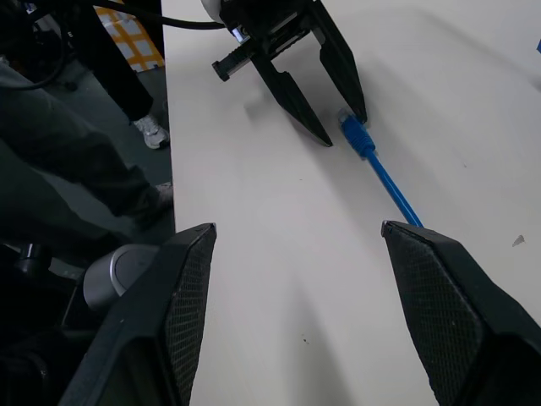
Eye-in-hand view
Operator: Does the camera see the spot at pixel (158,366) at a greater distance than the spot at pixel (279,131)? (Y/N)
Robot: N.
Operator: How do the spot at pixel (329,151) and the spot at pixel (445,198) compare, which is closer to the camera?
Robot: spot at pixel (445,198)
Operator: Estimate the camera's range to the spot at pixel (379,167). Report lengths in centimetres. Leave out the unit.
Robot: 19.0
Operator: Distance of the spot at pixel (445,198) relative to the spot at pixel (95,137)? Report lengths in centimetres. Leave out the unit.
Robot: 88.4
